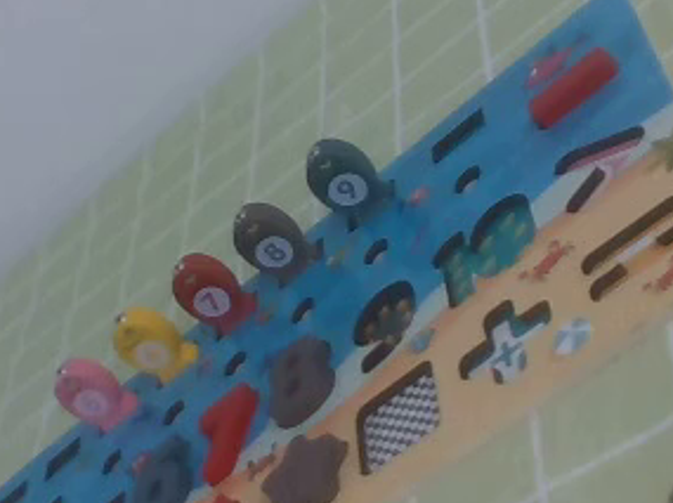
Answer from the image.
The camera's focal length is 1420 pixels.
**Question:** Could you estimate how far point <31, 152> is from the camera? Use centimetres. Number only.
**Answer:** 90

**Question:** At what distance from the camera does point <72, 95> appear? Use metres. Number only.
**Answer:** 0.88

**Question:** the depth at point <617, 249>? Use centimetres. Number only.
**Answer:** 46

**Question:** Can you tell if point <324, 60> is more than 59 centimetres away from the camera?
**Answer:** yes

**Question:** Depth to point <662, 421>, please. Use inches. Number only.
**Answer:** 16

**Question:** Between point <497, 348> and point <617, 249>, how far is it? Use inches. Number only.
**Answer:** 2

